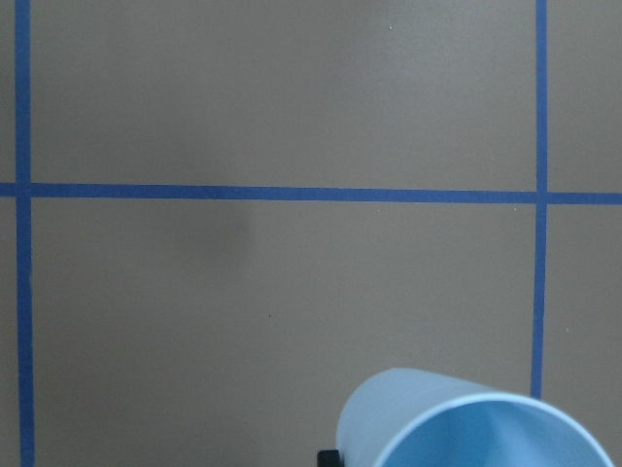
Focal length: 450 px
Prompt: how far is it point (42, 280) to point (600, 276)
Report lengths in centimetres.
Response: 45.0cm

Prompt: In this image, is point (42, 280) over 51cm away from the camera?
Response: no

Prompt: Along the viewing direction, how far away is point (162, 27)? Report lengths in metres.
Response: 0.330m

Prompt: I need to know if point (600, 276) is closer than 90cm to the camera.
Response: yes

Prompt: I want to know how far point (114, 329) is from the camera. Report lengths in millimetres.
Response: 334mm

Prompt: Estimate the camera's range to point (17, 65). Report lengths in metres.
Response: 0.317m

